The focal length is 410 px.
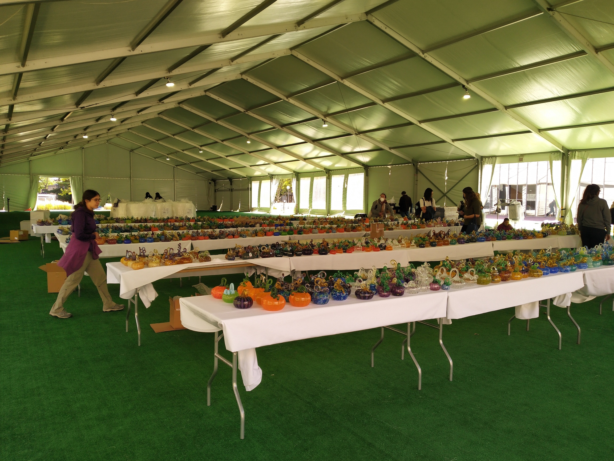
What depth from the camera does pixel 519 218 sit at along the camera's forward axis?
15.6 metres

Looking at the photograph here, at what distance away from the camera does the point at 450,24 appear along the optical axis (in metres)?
8.87

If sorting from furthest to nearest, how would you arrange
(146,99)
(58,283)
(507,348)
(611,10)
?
(146,99), (611,10), (58,283), (507,348)

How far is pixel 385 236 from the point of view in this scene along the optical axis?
29.8ft

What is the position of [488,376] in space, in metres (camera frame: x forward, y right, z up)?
(3.41, 1.52, -1.22)

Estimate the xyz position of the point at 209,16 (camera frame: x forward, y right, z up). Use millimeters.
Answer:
(6570, -1561, 3432)

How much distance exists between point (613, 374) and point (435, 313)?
5.62ft

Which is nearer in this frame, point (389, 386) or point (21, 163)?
point (389, 386)

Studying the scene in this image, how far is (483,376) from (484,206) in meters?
15.0

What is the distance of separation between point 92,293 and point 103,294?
1328 mm

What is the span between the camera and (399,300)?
9.80 feet

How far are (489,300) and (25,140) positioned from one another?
16169 mm

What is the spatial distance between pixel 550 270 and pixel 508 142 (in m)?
11.9

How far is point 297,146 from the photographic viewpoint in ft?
67.8

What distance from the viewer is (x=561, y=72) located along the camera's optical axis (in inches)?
376

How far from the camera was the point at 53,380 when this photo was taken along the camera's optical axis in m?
3.29

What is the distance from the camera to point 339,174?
926 inches

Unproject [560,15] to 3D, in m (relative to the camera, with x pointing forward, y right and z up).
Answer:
(7.83, 4.85, 4.11)

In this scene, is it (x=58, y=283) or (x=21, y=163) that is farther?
(x=21, y=163)

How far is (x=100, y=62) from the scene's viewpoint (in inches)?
289

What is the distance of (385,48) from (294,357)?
9.09 meters

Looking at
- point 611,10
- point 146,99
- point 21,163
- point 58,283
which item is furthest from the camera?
point 21,163

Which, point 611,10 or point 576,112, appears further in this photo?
point 576,112
